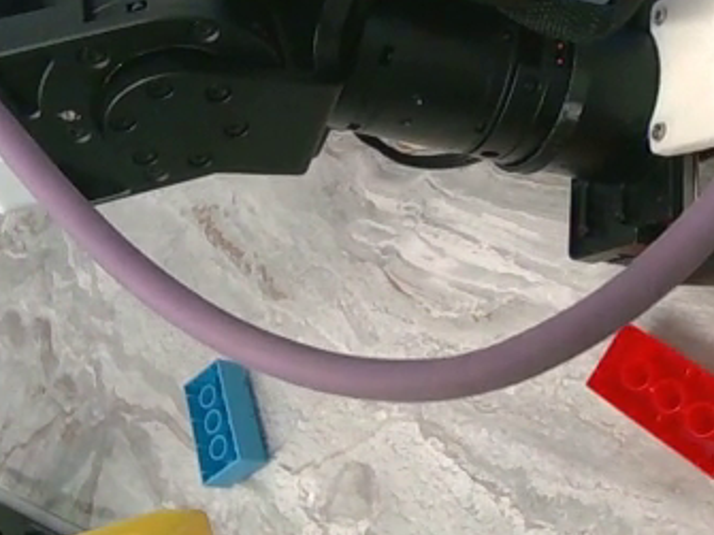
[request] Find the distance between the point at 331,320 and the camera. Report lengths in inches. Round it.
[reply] 19 in.
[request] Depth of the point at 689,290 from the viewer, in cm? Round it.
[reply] 34 cm.
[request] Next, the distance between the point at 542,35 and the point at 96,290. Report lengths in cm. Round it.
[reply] 48 cm.
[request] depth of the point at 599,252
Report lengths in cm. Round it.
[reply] 29 cm.
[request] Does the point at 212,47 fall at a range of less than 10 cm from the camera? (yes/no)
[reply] No.
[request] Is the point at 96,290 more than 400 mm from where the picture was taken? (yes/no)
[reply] Yes.
